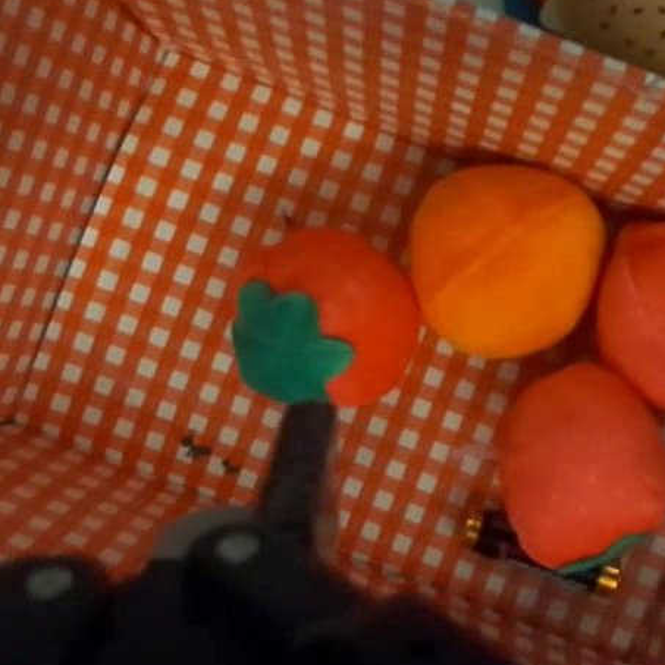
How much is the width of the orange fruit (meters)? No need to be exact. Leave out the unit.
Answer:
0.05
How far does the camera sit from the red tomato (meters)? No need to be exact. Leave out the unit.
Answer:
0.29
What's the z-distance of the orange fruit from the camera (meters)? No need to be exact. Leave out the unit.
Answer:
0.30
